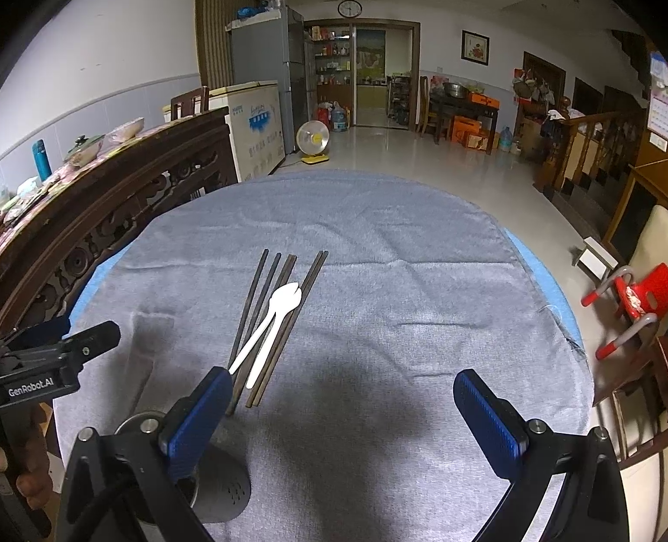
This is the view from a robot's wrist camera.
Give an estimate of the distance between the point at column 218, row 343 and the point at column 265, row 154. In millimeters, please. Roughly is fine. 2105
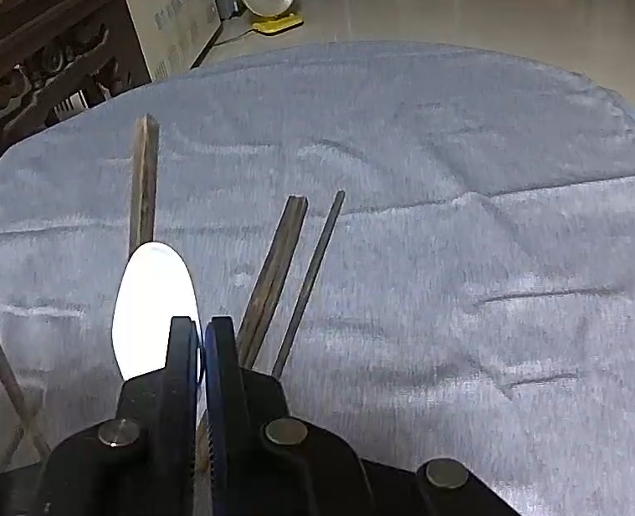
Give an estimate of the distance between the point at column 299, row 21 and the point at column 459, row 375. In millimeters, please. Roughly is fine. 2629
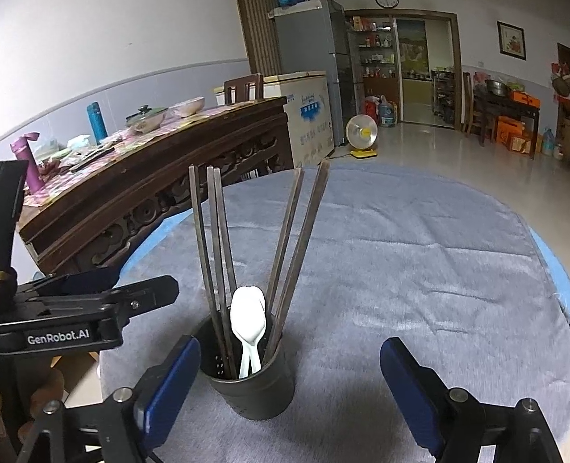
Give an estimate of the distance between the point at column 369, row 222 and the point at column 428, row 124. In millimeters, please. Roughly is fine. 4562
